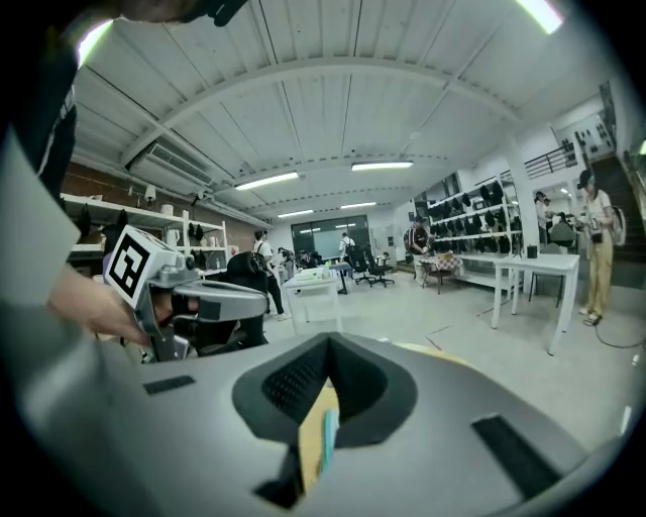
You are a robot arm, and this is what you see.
Prompt: So how far away from us is the spot at (323, 215) in this picture?
Response: ~4.76 meters.

Prompt: How far off is the spot at (290, 182) from the spot at (323, 215)?
Response: ~1.59 meters.

Prompt: Estimate the distance between the camera and the spot at (409, 125).
Response: ~1.86 meters.

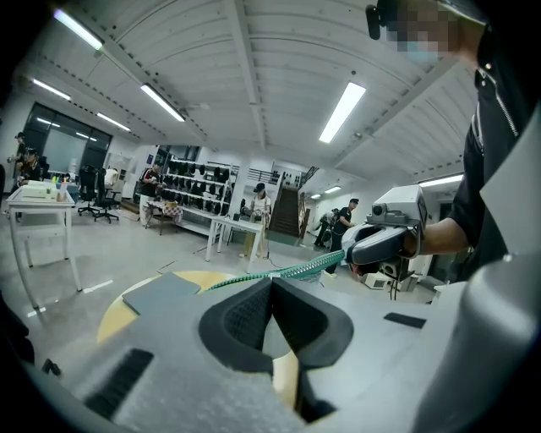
Prompt: So how far away from us is the spot at (185, 247) in this picture?
Response: ~2.24 meters.

Prompt: How far off is the spot at (243, 99) from the spot at (207, 263)?
Response: ~3.01 meters.

Prompt: Estimate the distance between the camera and the spot at (199, 203).
Response: ~3.10 meters.

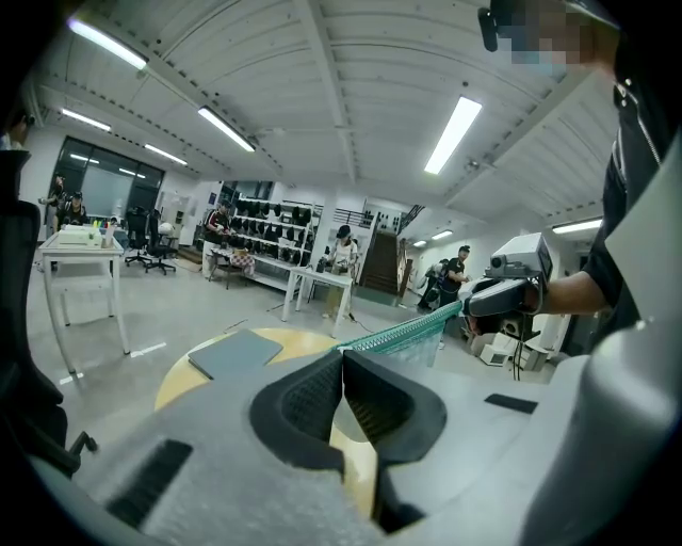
Prompt: So how far away from us is the spot at (445, 251) in this picture?
Response: ~4.84 meters.

Prompt: How far off is the spot at (401, 250) from the spot at (445, 251)?
Response: ~1.62 meters.

Prompt: Estimate the distance between the camera and the spot at (218, 255).
Response: ~2.74 meters.

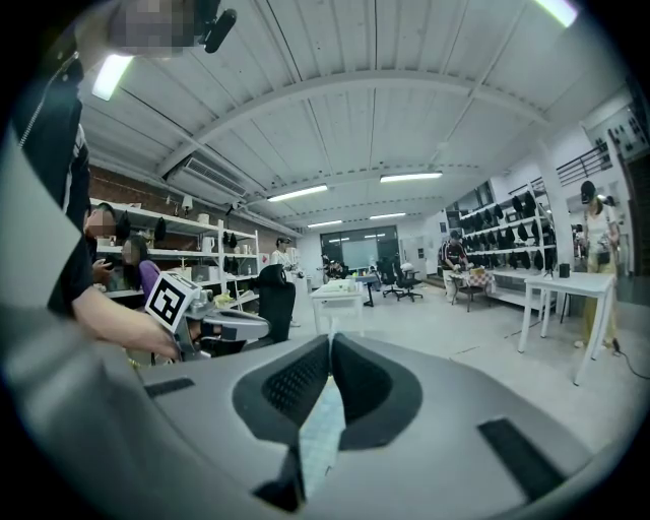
Prompt: So how far away from us is the spot at (268, 257) in this picture?
Response: ~3.68 meters.

Prompt: How far off is the spot at (211, 202) from the spot at (407, 123)?
Response: ~3.73 meters.

Prompt: Estimate the distance between the camera and the spot at (215, 275).
Response: ~2.11 meters.

